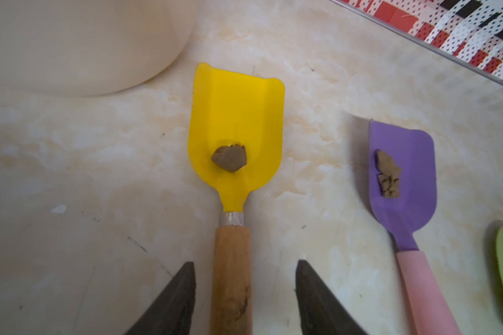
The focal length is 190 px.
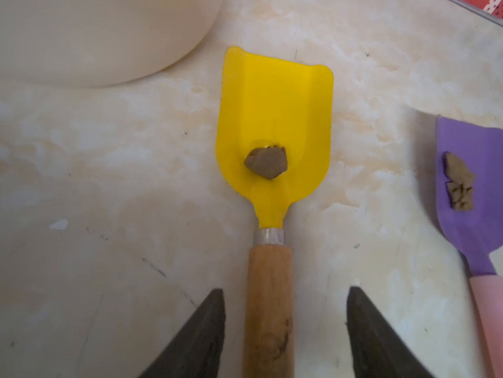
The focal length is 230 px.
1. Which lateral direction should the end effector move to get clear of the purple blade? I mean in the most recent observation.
Left
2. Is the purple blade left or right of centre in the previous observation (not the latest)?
Right
